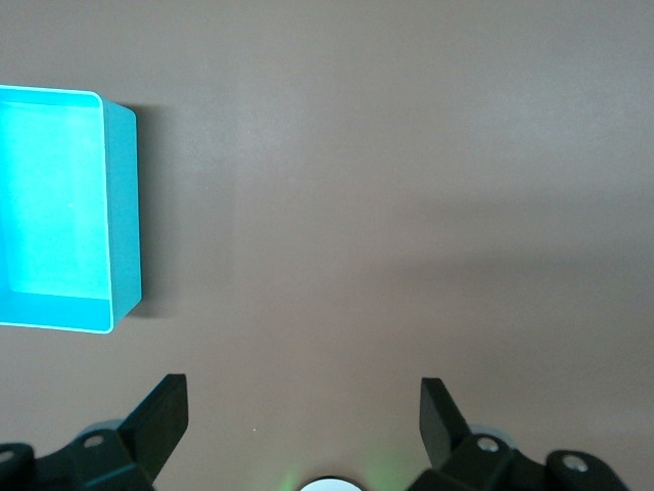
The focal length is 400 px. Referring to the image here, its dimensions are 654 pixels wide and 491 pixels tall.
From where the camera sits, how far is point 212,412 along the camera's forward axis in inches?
27.07

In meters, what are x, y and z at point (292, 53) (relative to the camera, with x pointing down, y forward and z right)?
(-0.278, 0.559, -0.053)

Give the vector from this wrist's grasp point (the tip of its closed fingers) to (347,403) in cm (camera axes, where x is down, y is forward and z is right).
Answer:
(20.0, 51.0, 4.1)

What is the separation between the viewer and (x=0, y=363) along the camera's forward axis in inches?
26.78

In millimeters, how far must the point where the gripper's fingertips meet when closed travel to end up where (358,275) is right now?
465

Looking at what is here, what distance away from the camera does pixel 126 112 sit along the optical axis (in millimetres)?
550

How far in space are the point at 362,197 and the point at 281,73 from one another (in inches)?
8.40

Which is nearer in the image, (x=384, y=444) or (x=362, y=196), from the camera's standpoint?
(x=362, y=196)

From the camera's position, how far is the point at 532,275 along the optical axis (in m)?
0.616

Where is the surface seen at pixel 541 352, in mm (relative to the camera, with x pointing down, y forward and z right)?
(167, 643, 345)

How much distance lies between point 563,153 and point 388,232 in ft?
0.914

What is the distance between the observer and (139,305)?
0.651 m

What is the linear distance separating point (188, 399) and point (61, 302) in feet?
0.856

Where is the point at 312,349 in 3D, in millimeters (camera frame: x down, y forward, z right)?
(164, 655, -30)

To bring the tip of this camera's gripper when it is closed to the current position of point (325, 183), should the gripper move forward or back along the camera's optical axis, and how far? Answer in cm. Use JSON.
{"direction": "forward", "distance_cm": 43.2}

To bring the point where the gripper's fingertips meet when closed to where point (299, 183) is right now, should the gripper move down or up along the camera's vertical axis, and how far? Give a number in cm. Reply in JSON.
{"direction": "up", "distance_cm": 16.2}

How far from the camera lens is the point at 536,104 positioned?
562 mm

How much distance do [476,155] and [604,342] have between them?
1.219 feet

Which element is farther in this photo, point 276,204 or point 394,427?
point 394,427

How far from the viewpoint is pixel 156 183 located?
606 mm

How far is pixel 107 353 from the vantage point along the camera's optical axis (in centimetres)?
67.0

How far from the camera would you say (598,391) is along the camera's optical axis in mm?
655

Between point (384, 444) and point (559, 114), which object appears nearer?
point (559, 114)

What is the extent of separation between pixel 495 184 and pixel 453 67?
17.9 centimetres

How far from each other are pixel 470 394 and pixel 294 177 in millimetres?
461
